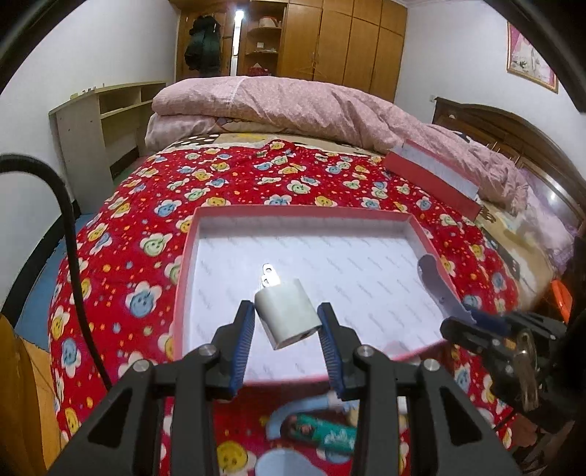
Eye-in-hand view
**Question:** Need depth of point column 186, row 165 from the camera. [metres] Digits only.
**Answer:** 0.404

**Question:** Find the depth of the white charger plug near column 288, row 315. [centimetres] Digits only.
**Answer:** 10.5

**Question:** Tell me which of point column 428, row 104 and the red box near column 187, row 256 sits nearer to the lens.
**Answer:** red box near column 187, row 256

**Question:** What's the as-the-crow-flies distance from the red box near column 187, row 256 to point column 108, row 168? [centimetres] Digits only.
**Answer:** 122.4

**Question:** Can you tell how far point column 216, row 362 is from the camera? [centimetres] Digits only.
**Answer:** 7.5

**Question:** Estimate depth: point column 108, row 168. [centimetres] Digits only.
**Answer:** 90.1

